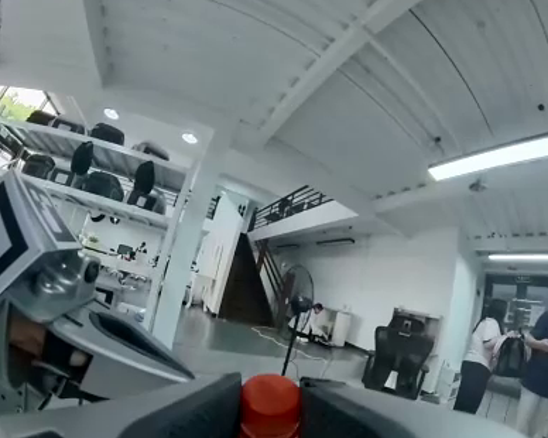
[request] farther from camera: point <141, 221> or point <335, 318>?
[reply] point <335, 318>
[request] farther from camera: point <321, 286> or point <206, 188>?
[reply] point <321, 286>
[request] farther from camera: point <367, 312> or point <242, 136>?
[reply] point <367, 312>
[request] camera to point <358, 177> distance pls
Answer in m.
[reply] 2.98
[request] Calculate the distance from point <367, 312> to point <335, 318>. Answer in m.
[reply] 0.69
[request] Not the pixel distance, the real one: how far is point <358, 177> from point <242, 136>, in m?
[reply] 1.65
